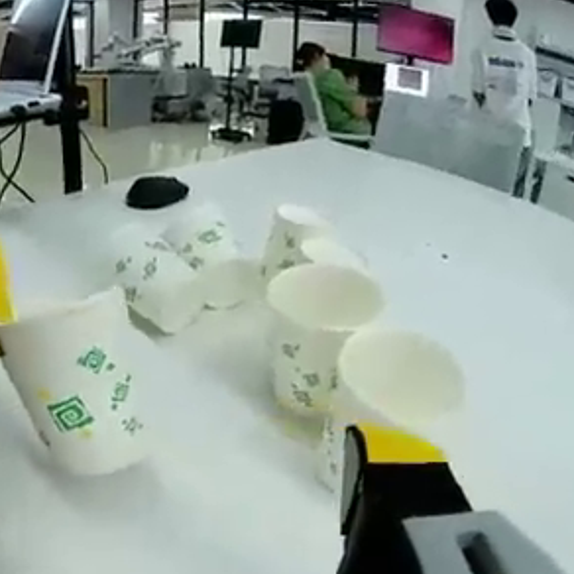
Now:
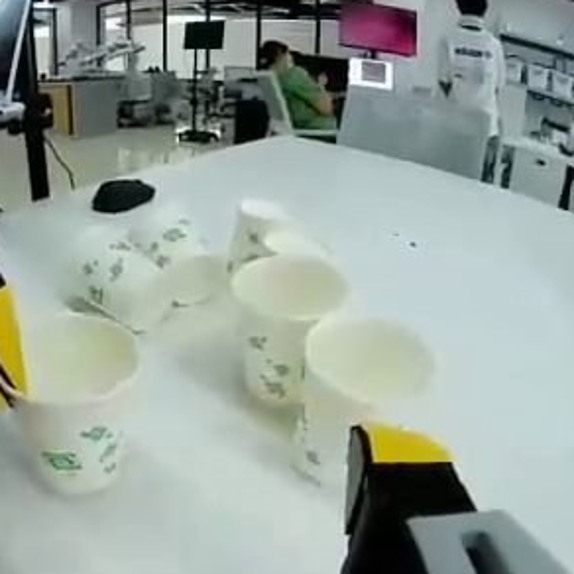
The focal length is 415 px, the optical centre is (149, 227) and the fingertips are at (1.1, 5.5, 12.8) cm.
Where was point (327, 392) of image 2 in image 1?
[358, 406]
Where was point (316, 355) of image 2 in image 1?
[349, 368]
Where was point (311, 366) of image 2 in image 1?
[344, 379]
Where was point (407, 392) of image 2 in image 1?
[438, 409]
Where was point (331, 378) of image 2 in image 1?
[363, 392]
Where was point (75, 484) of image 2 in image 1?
[89, 485]
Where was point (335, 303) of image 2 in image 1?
[369, 315]
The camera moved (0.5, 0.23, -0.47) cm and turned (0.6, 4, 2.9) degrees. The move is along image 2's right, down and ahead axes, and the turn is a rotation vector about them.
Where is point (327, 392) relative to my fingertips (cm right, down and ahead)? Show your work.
In image 1: (358, 406)
Lens distortion: too large to triangulate
Depth ≈ 16.9 cm
Right of the camera ≈ 8.2 cm
Down from the camera ≈ 7.6 cm
Offset = (right, down, depth) - fingertips = (8.2, 7.6, 16.9) - (1.1, 5.5, 12.8) = (7.1, 2.1, 4.1) cm
Would the fingertips close on that exact spot? no
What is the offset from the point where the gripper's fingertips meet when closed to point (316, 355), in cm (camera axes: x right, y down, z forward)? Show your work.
In image 1: (349, 368)
Lens distortion: too large to triangulate
Depth ≈ 18.6 cm
Right of the camera ≈ 8.2 cm
Down from the camera ≈ 6.3 cm
Offset = (right, down, depth) - fingertips = (8.2, 6.3, 18.6) - (1.1, 5.5, 12.8) = (7.1, 0.8, 5.8) cm
Would the fingertips close on that exact spot? no
